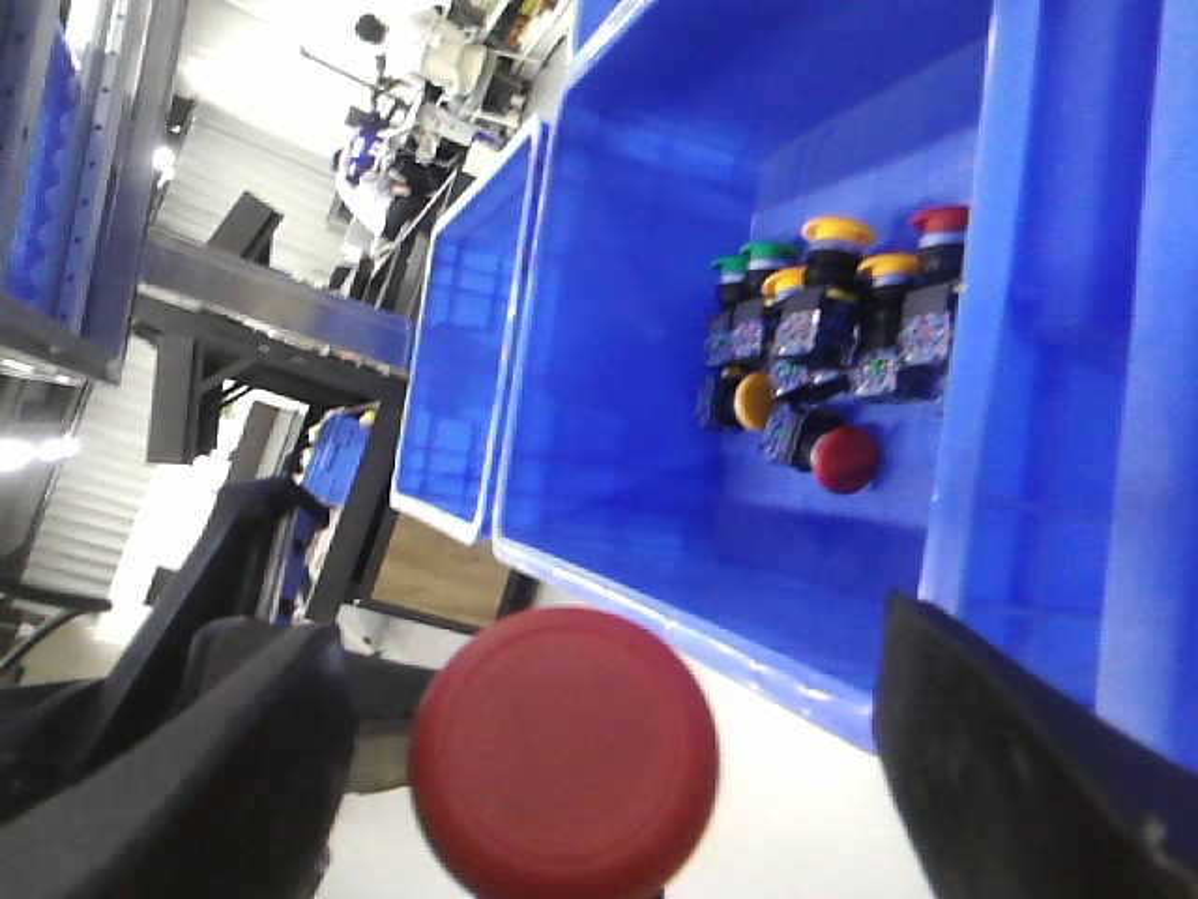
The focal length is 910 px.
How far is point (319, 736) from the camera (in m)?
0.10
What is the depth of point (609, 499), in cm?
64.1
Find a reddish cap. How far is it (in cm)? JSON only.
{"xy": [564, 763], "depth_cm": 10.2}
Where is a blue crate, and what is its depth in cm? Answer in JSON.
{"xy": [442, 486], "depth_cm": 106.4}
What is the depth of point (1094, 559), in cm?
23.6
